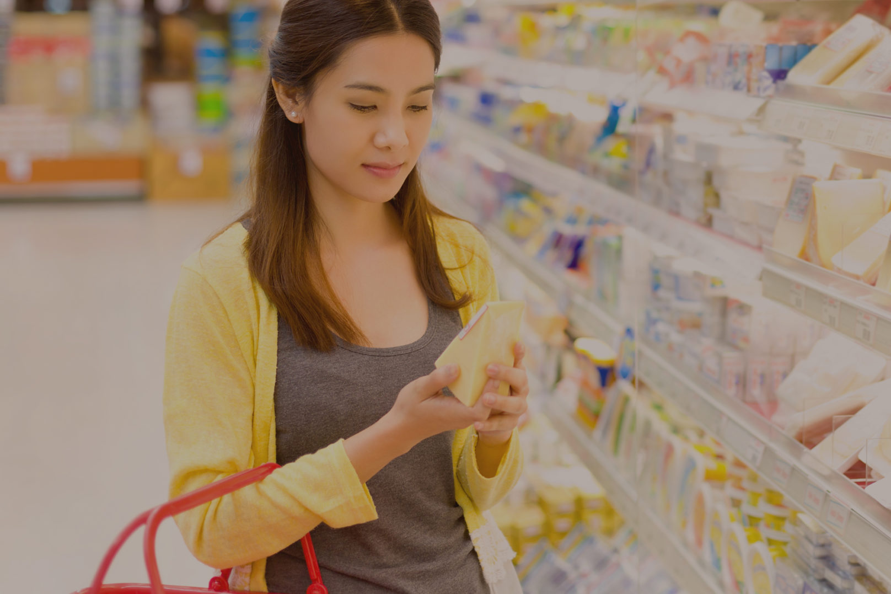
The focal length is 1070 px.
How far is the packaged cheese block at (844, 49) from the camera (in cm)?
185.2
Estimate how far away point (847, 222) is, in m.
1.742
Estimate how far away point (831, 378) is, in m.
1.899
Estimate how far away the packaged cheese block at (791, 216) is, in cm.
185.7
